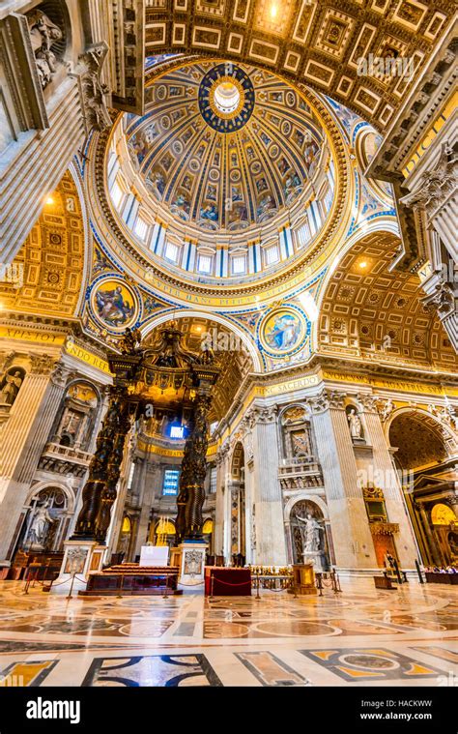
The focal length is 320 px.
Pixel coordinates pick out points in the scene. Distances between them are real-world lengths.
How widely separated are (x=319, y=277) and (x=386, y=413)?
26.5 ft

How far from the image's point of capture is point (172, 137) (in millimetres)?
22281

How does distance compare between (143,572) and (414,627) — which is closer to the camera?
(414,627)

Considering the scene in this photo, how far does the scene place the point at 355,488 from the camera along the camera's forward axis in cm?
1368

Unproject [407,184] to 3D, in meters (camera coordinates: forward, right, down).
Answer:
(7.66, 4.25, -4.35)

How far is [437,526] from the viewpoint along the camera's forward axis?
639 inches

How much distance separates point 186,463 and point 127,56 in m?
10.2

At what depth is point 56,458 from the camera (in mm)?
13000

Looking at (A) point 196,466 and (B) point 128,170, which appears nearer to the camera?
(A) point 196,466

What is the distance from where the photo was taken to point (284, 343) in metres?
19.1

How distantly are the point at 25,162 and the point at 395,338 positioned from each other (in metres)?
18.4

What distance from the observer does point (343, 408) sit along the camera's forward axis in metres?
15.6

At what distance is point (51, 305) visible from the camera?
49.7ft

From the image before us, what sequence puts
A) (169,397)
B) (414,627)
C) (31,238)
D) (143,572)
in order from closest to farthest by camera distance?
1. (414,627)
2. (143,572)
3. (169,397)
4. (31,238)

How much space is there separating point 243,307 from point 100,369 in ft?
30.9

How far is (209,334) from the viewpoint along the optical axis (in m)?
21.0

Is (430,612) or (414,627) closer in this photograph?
(414,627)

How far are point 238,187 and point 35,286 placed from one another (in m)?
16.9

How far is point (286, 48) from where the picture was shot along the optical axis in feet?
31.0

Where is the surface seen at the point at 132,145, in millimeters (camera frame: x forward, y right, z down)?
(20062, -6000, -13808)

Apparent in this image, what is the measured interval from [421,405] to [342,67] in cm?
1456

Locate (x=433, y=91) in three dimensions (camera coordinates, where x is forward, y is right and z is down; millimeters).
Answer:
(6805, 4326, -5829)

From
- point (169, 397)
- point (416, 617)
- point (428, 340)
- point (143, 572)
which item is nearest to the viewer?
point (416, 617)
